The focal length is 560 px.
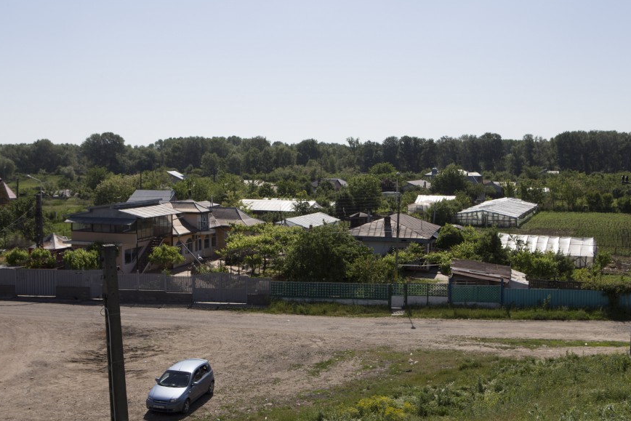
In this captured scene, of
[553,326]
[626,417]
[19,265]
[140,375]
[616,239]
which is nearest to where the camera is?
[626,417]

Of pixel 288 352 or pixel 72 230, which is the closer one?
pixel 288 352

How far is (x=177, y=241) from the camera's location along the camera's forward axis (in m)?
45.8

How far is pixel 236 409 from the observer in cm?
1818

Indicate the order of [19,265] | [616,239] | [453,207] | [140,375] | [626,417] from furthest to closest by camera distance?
[453,207] > [616,239] > [19,265] > [140,375] > [626,417]

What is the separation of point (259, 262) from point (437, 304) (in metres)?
13.1

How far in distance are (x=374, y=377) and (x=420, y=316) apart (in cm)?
1049

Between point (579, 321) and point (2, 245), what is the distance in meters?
49.7

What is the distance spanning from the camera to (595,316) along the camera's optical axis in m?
30.2

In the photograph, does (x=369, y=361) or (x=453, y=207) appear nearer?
(x=369, y=361)

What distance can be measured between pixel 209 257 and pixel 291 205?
27.4 meters

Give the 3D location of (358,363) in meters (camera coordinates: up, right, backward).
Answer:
(-6.30, 1.76, -23.01)

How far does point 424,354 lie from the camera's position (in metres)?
23.9

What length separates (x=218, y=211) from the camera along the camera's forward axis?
5384cm

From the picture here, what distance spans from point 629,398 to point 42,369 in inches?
810

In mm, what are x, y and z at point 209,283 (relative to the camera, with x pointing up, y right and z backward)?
(-4427, -6435, -33995)

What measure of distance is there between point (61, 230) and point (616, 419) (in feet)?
205

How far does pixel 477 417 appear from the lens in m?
14.3

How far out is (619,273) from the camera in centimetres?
4383

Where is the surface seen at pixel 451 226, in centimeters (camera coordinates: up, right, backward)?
(-139, 1184, -4833)

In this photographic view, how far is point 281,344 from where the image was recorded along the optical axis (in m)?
25.7

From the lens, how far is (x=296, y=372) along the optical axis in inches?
868

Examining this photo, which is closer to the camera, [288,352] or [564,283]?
[288,352]
